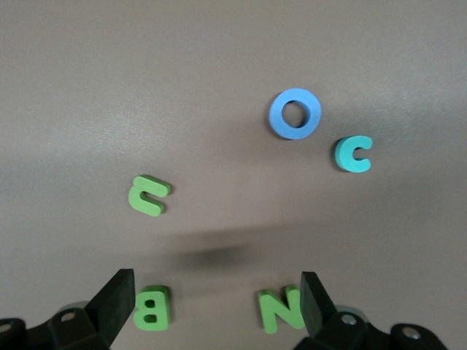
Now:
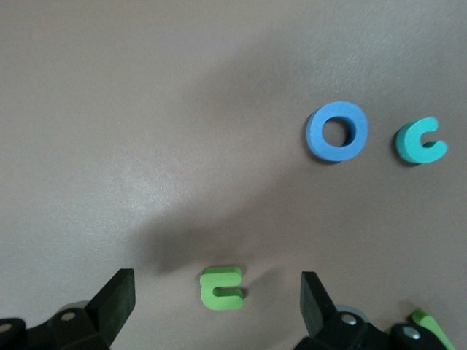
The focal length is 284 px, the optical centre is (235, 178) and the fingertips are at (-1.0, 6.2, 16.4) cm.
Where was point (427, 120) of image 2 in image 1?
[364, 138]
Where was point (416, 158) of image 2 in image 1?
[345, 166]
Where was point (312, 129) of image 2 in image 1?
[275, 106]
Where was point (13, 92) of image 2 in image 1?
out of view
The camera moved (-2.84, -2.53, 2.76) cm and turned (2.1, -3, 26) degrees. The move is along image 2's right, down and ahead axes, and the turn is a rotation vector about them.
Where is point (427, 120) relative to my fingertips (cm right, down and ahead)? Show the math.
Same point in image 1: (364, 138)
Lens distortion: small
Without the rotation = (364, 138) rotated by (-2.1, 3, -26) degrees = (352, 91)
Shift in x = 352 − 427 = -75 px
Pixels from centre = 352 − 235 = 117 px
Depth = (focal length × move right − pixels from centre × move ahead) ÷ shift = (284 × (-2.84) − 117 × 2.76) ÷ (-75) = (-806.56 − 322.92) ÷ (-75) = -1129.48 ÷ (-75) = 15.1 cm
Right of the camera = (x − centre x) × depth ÷ focal length = (427 − 235) × 15.1 ÷ 284 = 10.2 cm
Down from the camera = (y − centre y) × depth ÷ focal length = (120 − 178) × 15.1 ÷ 284 = -3.1 cm
From the fingertips = (right, down, depth) − fingertips = (10.2, -3.1, 15.1) − (-1.0, 6.2, 16.4) = (11.2, -9.3, -1.3) cm
Would the fingertips close on that exact spot? no
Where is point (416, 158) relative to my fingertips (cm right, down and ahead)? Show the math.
Same point in image 1: (345, 166)
Lens distortion: small
Without the rotation = (345, 166) rotated by (-2.1, 3, -26) degrees = (347, 125)
Shift in x = 347 − 416 = -69 px
Pixels from centre = 347 − 235 = 112 px
Depth = (focal length × move right − pixels from centre × move ahead) ÷ shift = (284 × (-2.84) − 112 × 2.76) ÷ (-69) = (-806.56 − 309.12) ÷ (-69) = -1115.68 ÷ (-69) = 16.2 cm
Right of the camera = (x − centre x) × depth ÷ focal length = (416 − 235) × 16.2 ÷ 284 = 10.3 cm
Down from the camera = (y − centre y) × depth ÷ focal length = (158 − 178) × 16.2 ÷ 284 = -1.1 cm
From the fingertips = (right, down, depth) − fingertips = (10.3, -1.1, 16.2) − (-1.0, 6.2, 16.4) = (11.3, -7.3, -0.2) cm
Would the fingertips close on that exact spot? no
